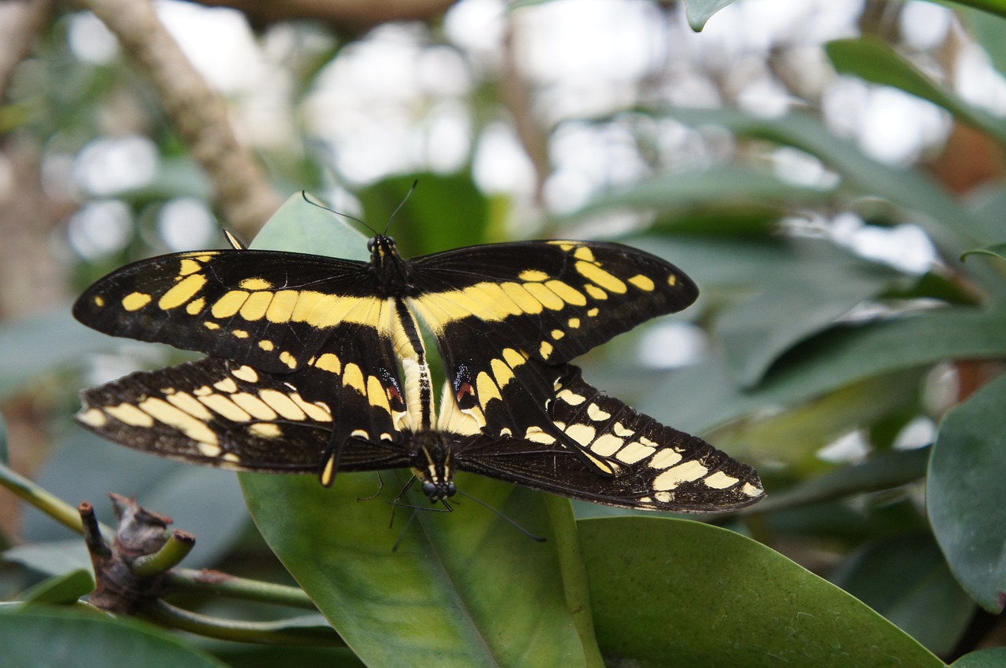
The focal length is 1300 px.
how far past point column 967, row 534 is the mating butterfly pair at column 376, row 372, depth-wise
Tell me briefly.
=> 1.3 in.
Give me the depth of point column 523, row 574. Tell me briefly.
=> Roughly 7.9 in from the viewpoint.
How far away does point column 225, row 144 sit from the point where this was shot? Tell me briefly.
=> 13.3 in or so.
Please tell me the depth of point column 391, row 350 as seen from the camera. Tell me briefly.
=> Estimated at 9.4 in.
